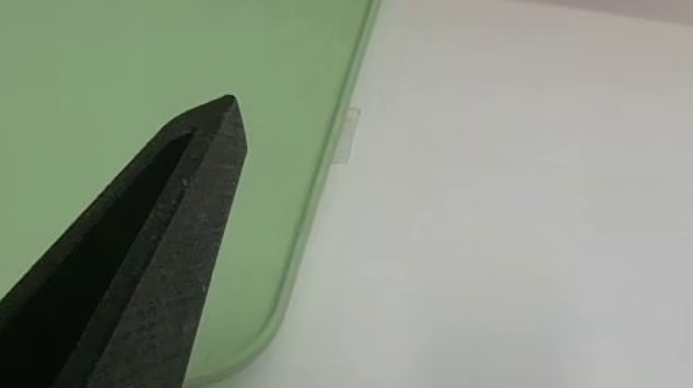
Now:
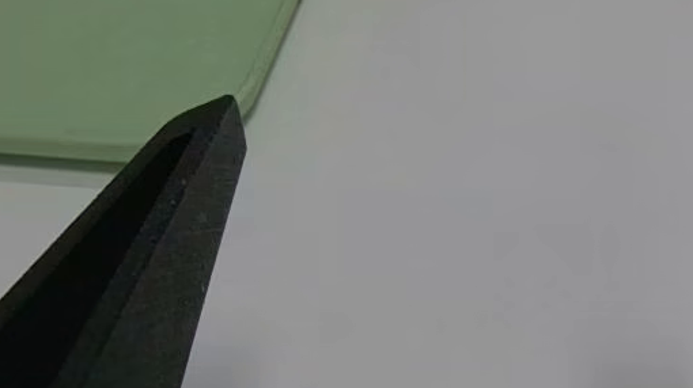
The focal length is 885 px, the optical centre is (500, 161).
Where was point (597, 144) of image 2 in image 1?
[576, 370]
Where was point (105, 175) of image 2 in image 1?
hidden
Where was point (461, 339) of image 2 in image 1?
out of view
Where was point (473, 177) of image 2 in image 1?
out of view
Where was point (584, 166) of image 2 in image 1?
out of view
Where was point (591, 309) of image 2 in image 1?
out of view
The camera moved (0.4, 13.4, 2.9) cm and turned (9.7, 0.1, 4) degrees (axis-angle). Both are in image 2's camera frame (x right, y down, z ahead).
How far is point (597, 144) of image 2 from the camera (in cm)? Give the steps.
Same point in image 1: (576, 370)
Lens distortion: small
Corrected for the turn = (576, 370) rotated by (-9.7, -0.1, -4) degrees = (599, 530)
Parallax in y = 530 - 144 = 386 px
Pixels from centre = 530 - 161 = 369 px
Depth = (focal length * move down - pixels from centre * move ahead) / parallax = (885 * 13.4 - 369 * 2.9) / 386 = (11859 - 1070.1) / 386 = 10788.9 / 386 = 28.0 cm
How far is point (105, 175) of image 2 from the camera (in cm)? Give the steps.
Same point in image 1: hidden, so can't triangulate
Depth by eye ≈ 25.8 cm
